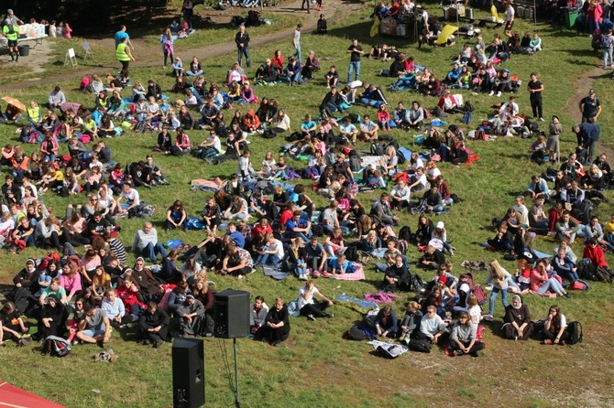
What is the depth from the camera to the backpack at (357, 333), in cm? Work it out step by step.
Edges: (346, 333), (365, 333)
Physical size across the line of sight ≈ 34.3 cm
Apparent size = 365 − 346 = 19 px
Focal length ≈ 1040 px
Depth = focal length × physical size / apparent size = 1040 × 34.3 / 19 = 1877.5 cm
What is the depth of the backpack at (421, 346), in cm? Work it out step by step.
Edges: (408, 343), (431, 346)
Physical size across the line of sight ≈ 40.3 cm
Apparent size = √((431 − 408)² + (346 − 343)²) = 23 px
Depth = focal length × physical size / apparent size = 1040 × 40.3 / 23 = 1822.3 cm
